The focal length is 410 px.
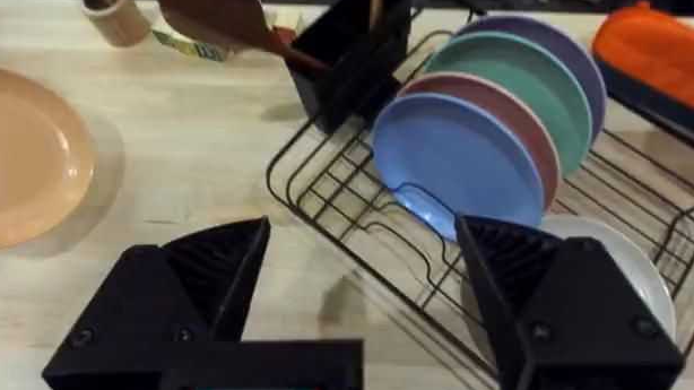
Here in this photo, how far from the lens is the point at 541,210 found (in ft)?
1.14

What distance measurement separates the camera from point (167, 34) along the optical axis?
0.53 metres

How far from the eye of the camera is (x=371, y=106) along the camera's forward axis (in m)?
0.48

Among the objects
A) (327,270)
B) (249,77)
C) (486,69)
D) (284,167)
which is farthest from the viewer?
(249,77)

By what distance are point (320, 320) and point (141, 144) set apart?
0.30m

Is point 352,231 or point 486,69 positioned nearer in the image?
point 486,69

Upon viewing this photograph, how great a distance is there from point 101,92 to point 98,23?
0.277ft

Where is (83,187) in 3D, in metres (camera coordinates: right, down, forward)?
(-0.286, -0.009, 0.454)

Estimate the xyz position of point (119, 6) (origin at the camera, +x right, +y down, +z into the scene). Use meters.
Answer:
(-0.279, -0.232, 0.507)

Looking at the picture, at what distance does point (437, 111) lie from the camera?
1.208 ft

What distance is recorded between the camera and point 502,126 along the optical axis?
314mm

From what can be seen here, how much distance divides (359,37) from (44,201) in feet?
1.25

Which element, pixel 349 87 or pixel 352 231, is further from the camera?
pixel 352 231

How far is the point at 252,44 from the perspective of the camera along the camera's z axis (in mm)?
359

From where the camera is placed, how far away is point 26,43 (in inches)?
22.18

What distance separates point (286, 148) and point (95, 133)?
281 millimetres

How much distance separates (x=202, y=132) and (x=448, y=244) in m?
0.32

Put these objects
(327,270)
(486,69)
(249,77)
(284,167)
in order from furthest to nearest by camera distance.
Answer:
1. (249,77)
2. (284,167)
3. (327,270)
4. (486,69)

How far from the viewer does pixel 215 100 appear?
52.7 centimetres

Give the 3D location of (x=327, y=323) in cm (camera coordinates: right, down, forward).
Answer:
(-2.0, 13.4, 43.4)

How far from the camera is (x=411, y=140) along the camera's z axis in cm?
41.5

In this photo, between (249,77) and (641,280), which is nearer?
(641,280)

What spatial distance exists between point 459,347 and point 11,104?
0.52 m
